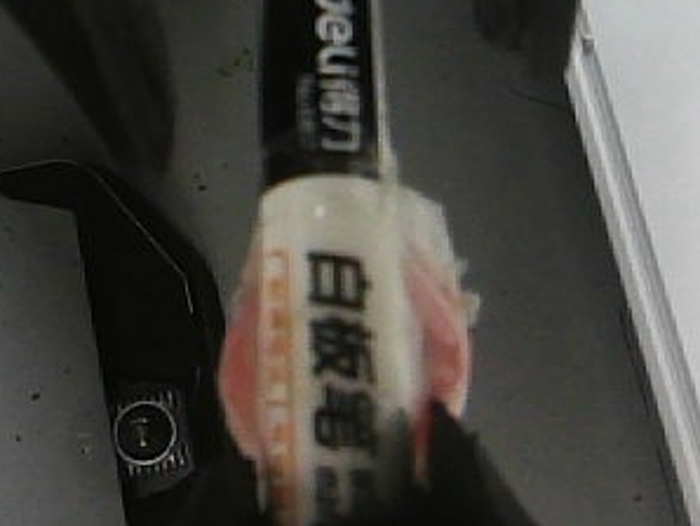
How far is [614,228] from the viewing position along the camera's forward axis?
44.5cm

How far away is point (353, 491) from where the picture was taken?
4.06 inches

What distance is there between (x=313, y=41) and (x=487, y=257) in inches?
40.68

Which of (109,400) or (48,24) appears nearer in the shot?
(48,24)

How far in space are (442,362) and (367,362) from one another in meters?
0.016

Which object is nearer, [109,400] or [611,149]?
[611,149]

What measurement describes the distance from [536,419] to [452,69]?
0.368 metres

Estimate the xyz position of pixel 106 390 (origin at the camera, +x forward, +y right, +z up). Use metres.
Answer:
(0.939, -0.197, -0.104)

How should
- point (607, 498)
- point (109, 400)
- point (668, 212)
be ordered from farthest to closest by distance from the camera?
1. point (607, 498)
2. point (109, 400)
3. point (668, 212)

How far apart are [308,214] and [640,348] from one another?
0.357 meters

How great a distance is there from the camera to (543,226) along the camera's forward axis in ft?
3.811

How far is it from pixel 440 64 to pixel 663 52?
0.790m

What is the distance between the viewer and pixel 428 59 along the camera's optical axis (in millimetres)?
1204

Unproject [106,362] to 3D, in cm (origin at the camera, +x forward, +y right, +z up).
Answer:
(95.5, -20.1, -8.2)

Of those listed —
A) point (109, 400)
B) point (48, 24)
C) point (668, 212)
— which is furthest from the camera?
point (109, 400)

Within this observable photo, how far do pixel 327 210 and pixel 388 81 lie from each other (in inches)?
42.93

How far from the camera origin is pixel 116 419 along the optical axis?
91.7 cm

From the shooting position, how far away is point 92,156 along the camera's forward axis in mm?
1176

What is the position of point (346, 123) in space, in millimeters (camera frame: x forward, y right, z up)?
(130, 0, 16)

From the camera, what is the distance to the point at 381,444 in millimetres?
116

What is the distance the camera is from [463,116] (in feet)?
3.902

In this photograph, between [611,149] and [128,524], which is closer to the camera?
[611,149]

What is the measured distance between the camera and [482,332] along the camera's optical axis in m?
1.141
